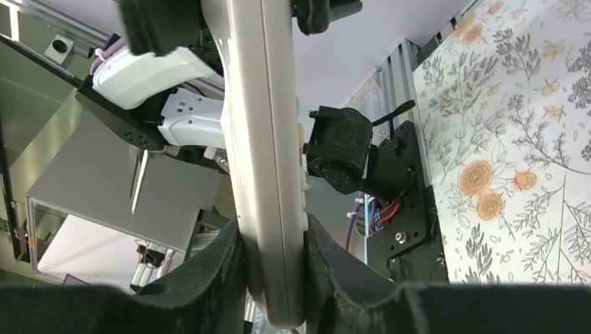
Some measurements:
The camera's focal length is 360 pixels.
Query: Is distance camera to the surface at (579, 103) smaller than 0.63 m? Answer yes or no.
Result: yes
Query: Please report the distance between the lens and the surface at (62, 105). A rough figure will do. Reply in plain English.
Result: The depth of the surface at (62, 105) is 2.99 m.
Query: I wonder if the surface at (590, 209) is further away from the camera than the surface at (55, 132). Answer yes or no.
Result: no
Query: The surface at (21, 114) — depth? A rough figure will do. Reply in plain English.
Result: From the look of it, the surface at (21, 114) is 3.08 m from the camera.
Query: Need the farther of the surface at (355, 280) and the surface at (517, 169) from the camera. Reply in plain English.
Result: Comparing the surface at (517, 169) and the surface at (355, 280), the more distant object is the surface at (517, 169).
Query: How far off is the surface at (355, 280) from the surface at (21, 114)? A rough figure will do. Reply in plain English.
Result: Straight-line distance, the surface at (21, 114) to the surface at (355, 280): 3.92 m.
